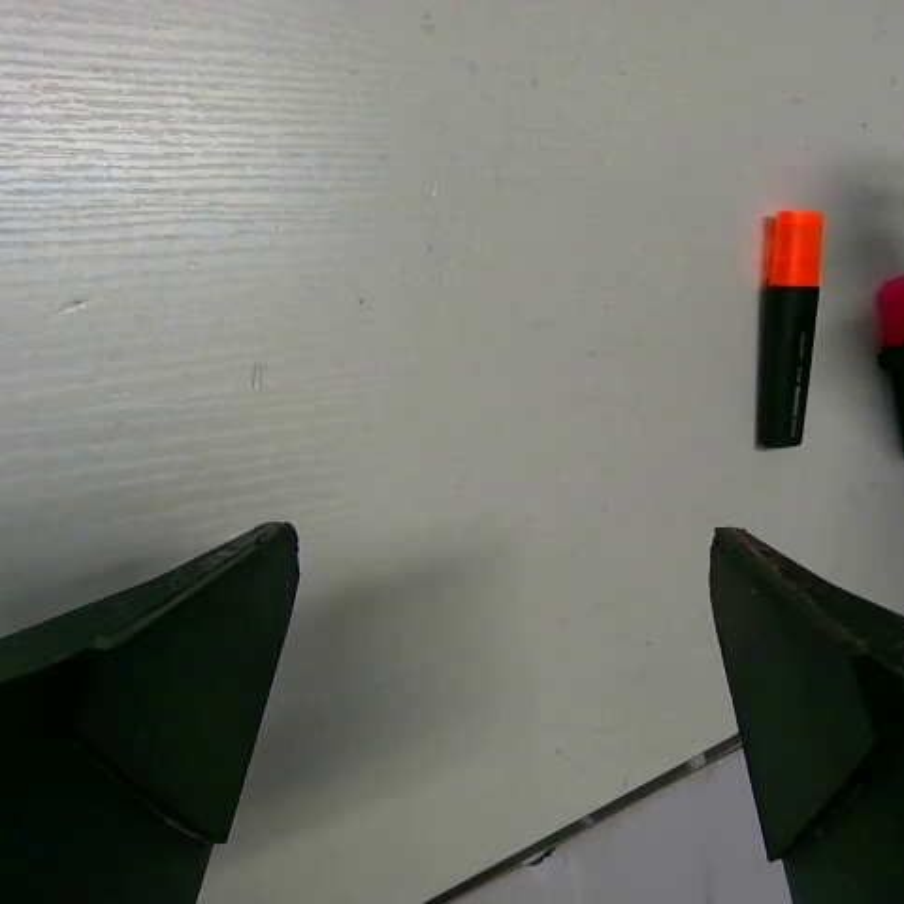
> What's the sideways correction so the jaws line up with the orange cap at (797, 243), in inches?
right: 4.8 inches
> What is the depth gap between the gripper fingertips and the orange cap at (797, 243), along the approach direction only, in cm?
19.4 centimetres
